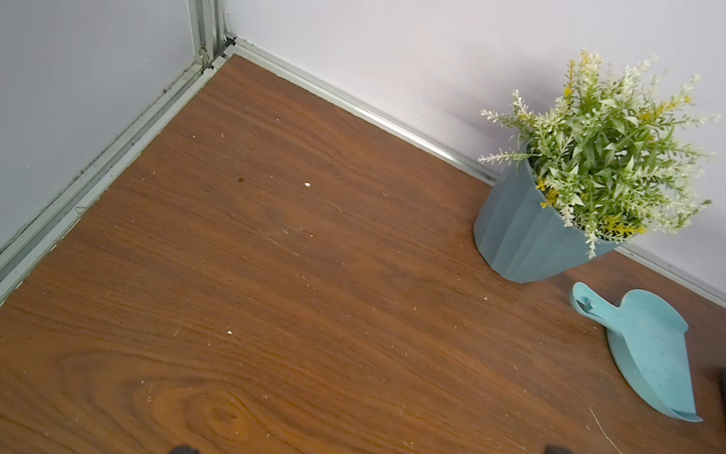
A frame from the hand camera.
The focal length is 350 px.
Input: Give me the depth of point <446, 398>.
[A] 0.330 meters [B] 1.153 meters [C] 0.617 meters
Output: [A] 0.330 meters
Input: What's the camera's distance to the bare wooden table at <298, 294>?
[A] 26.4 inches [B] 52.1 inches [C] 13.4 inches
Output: [C] 13.4 inches
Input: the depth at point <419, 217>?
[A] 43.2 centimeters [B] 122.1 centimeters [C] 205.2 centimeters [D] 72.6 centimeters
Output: [A] 43.2 centimeters
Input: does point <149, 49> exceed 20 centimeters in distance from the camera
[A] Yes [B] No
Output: [A] Yes
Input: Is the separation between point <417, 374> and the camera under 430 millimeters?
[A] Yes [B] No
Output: [A] Yes
